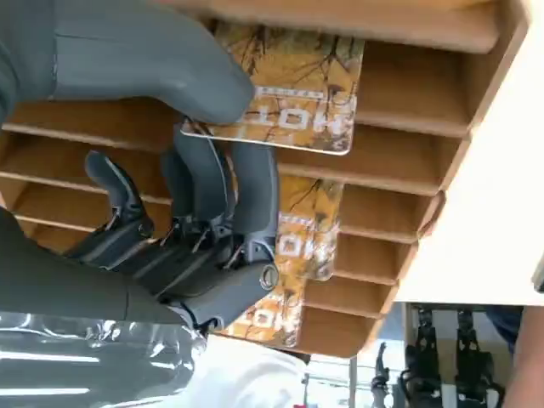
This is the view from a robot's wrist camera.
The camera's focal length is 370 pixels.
The depth at pixel 245,257 is 0.13 m.
The depth at pixel 152,179 is 0.19 m.
From where the picture was taken, pixel 147,194 is about 0.19 m away.
From the viewpoint of this photo, pixel 266,208 is 0.14 m away.
The Euclidean distance from pixel 147,194 to pixel 245,257 measures 0.08 m.
